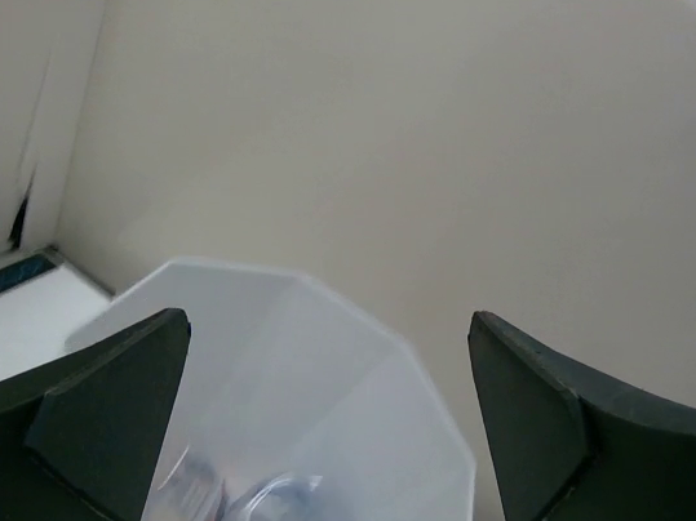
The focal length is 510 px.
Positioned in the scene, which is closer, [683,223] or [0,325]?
[683,223]

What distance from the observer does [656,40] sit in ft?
1.239

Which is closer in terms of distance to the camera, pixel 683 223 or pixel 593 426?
pixel 593 426

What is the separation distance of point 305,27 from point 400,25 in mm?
89

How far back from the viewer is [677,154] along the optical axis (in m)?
0.403

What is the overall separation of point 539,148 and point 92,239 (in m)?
0.550

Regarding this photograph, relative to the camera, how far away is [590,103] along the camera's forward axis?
410mm

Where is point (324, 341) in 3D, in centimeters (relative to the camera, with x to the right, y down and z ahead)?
(-1.6, 5.6, 35.1)

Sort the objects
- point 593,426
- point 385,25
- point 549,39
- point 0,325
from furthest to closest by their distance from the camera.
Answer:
1. point 0,325
2. point 385,25
3. point 549,39
4. point 593,426

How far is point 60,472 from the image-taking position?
3.34 inches

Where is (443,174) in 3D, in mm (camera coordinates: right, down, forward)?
(90, -81, 479)

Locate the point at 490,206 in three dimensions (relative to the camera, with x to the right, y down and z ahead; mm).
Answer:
(133, -50, 476)

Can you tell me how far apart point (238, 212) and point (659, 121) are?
0.410 metres

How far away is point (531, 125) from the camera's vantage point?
43.3cm

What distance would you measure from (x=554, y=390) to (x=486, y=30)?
1.304 ft

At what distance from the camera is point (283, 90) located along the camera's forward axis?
0.495 meters

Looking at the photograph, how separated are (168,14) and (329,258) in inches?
11.59

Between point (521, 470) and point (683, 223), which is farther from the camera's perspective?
point (683, 223)

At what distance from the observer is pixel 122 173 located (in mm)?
598

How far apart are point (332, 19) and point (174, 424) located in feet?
1.196

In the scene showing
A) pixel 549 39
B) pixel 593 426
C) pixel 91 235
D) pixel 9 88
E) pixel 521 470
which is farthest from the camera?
pixel 91 235

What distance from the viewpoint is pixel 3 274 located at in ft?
1.847

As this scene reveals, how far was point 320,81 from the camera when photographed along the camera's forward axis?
0.480 meters
